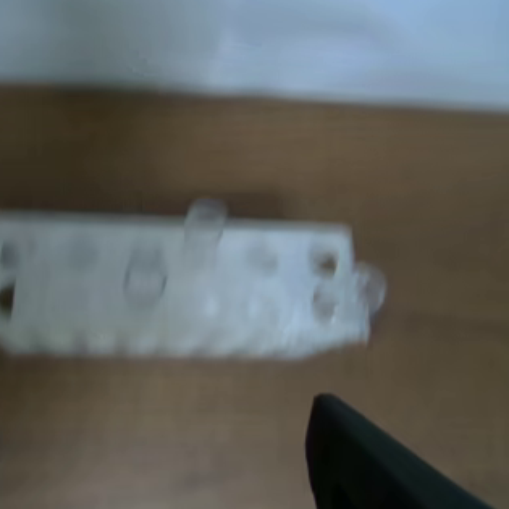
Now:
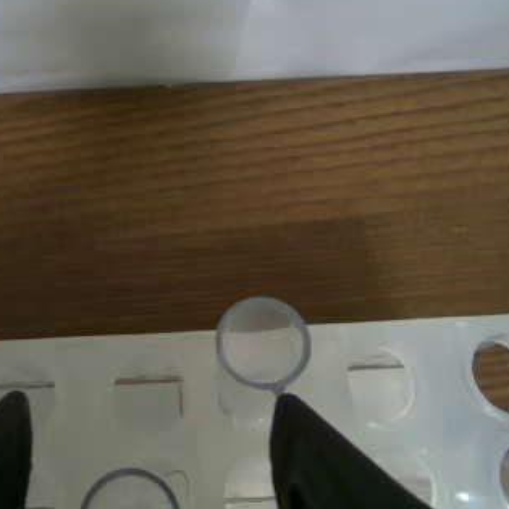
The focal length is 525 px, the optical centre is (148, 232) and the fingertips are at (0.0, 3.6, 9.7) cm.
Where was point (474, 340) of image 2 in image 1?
[314, 245]
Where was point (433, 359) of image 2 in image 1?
[292, 253]
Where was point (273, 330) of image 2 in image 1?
[211, 220]
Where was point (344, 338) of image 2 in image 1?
[249, 238]
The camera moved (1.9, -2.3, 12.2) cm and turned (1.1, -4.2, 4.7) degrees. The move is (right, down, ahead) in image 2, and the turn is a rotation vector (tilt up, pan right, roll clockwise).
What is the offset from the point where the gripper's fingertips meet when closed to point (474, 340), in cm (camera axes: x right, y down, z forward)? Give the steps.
Same point in image 1: (314, 245)
Lens distortion: small
Corrected for the turn = (314, 245) rotated by (-1.1, 4.2, -4.7) degrees = (358, 240)
Shift in x = 358 - 474 = -116 px
Pixels from centre = 358 - 148 = 210 px
Depth = (focal length · move right - pixels from centre · move ahead) / shift = (525 · 1.9 - 210 · 12.2) / (-116) = (997.5 - 2562) / (-116) = -1564.5 / (-116) = 13.5 cm
Right of the camera = (x - centre x) · depth / focal length = (474 - 148) · 13.5 / 525 = 8.4 cm
Down from the camera = (y - centre y) · depth / focal length = (340 - 232) · 13.5 / 525 = 2.8 cm
From the fingertips = (right, down, depth) - fingertips = (8.4, 2.8, 13.5) - (0.0, 3.6, 9.7) = (8.4, -0.8, 3.8) cm
Is that point where the fingertips would close? no
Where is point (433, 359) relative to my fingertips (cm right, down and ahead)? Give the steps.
Same point in image 1: (292, 253)
Lens distortion: small
Corrected for the turn = (292, 253) rotated by (-1.1, 4.2, -4.7) degrees = (336, 250)
Shift in y = 250 - 359 = -109 px
Pixels from centre = 250 - 232 = 18 px
Depth = (focal length · move down - pixels from centre · move ahead) / shift = (525 · (-2.3) - 18 · 12.2) / (-109) = (-1207.5 - 219.6) / (-109) = -1427.1 / (-109) = 13.1 cm
Right of the camera = (x - centre x) · depth / focal length = (433 - 148) · 13.1 / 525 = 7.1 cm
Down from the camera = (y - centre y) · depth / focal length = (359 - 232) · 13.1 / 525 = 3.2 cm
From the fingertips = (right, down, depth) - fingertips = (7.1, 3.2, 13.1) - (0.0, 3.6, 9.7) = (7.1, -0.4, 3.4) cm
Is that point where the fingertips would close? no
